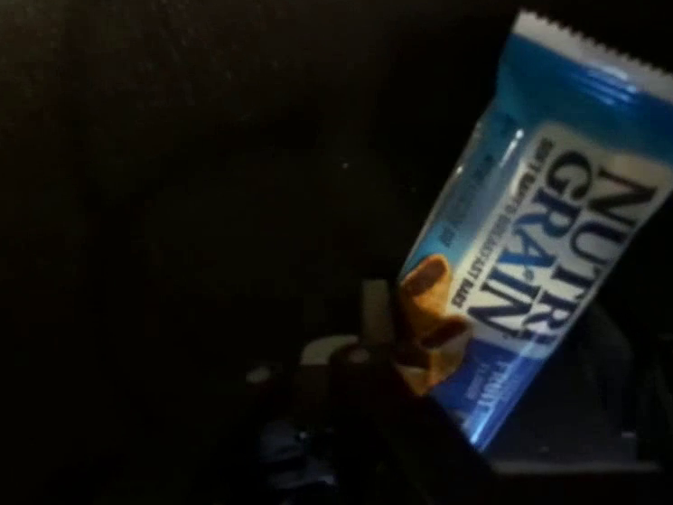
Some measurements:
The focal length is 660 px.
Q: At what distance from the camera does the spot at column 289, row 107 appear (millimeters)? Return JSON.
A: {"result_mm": 152}
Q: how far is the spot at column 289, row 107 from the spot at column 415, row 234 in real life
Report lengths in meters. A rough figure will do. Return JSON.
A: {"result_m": 0.04}
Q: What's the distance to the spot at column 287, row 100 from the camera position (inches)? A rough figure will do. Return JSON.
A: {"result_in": 6}
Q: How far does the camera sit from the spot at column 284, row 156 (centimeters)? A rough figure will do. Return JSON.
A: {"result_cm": 16}
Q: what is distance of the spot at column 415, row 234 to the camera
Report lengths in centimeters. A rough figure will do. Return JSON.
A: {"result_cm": 16}
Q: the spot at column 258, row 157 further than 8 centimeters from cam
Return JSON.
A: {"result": true}
